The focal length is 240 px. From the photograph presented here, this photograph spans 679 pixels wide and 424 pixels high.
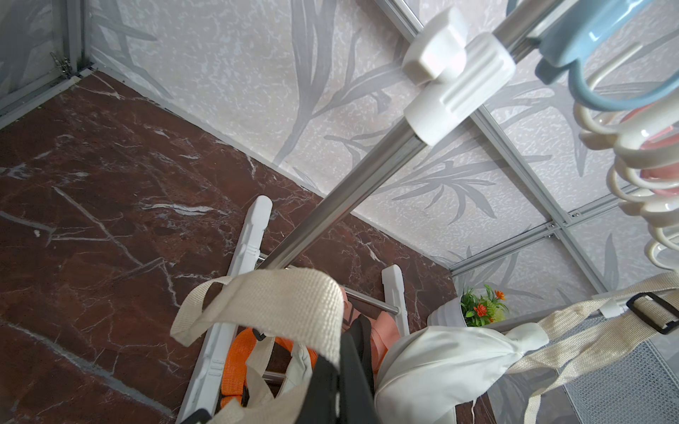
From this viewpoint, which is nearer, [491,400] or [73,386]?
[73,386]

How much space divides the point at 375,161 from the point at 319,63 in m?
0.377

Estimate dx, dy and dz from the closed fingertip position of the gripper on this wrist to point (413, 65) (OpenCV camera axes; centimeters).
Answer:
(3.8, -11.8, 2.3)

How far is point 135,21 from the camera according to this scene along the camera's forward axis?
1.319 ft

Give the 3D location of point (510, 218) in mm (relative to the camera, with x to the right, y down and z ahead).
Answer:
(569, 22, 782)

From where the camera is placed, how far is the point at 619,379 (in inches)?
21.79

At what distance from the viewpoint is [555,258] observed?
2.467 ft

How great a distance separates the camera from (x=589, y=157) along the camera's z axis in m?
0.607

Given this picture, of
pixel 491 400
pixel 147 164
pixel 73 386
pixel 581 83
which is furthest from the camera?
pixel 491 400

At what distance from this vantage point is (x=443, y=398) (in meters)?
0.334

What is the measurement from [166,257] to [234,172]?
209mm

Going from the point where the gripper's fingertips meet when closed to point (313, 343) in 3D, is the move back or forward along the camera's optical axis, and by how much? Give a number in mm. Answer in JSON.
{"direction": "back", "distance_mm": 19}

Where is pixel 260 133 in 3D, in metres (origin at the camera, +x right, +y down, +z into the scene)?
(-0.181, -0.169, 0.556)

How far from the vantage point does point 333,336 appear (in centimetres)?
7.8

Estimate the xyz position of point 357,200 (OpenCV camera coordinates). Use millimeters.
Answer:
(15, -7, 183)

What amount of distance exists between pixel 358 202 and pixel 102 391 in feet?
1.074

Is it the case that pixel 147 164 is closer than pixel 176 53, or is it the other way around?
pixel 147 164

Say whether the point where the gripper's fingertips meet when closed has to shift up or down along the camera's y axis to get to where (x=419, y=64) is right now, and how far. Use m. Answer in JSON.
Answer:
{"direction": "up", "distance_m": 0.117}

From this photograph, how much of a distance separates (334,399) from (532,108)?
67.6 cm

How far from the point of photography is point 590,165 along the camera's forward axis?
62.5cm

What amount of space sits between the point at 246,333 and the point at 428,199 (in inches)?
23.47

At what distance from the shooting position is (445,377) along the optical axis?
0.321 metres

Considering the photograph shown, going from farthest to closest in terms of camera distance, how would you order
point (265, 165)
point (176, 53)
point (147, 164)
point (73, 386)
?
point (265, 165), point (176, 53), point (147, 164), point (73, 386)

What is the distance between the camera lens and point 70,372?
0.242 metres

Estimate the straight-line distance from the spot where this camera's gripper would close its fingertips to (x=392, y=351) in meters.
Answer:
0.313

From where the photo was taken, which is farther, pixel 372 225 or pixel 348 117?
pixel 372 225

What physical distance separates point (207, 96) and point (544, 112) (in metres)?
0.729
